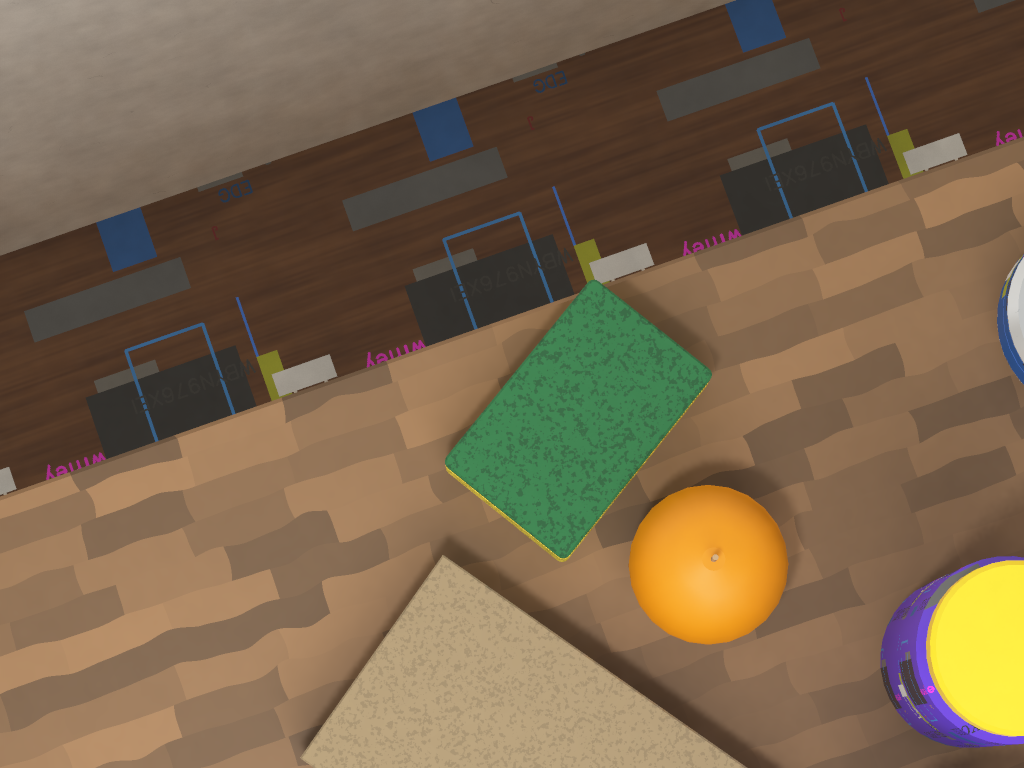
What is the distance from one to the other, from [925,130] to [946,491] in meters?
1.01

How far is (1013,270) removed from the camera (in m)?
1.29

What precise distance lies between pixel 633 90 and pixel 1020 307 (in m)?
1.03

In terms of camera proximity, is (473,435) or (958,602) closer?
(958,602)

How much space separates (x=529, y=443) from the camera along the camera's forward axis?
1.27 meters

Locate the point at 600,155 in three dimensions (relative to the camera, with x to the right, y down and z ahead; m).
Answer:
(0.069, -0.178, 2.266)

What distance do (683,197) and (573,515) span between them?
3.346ft

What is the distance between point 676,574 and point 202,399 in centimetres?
105.4

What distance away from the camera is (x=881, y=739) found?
128.3 centimetres

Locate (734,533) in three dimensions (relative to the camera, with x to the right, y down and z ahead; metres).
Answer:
(0.094, 0.063, 1.233)

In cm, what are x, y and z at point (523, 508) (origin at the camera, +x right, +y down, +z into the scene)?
(0.5, 5.4, 126.8)

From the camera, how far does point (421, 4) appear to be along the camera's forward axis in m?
1.98

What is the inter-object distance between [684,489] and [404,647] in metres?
0.14

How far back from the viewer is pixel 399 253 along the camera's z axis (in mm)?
2254

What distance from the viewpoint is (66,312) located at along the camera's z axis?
2246mm

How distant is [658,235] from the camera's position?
225.8cm

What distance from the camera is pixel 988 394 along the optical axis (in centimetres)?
130.4

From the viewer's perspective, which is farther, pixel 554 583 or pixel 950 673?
pixel 554 583

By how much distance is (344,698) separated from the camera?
1.25 metres

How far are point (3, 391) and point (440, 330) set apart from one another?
0.34 m

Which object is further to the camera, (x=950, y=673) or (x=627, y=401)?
(x=627, y=401)
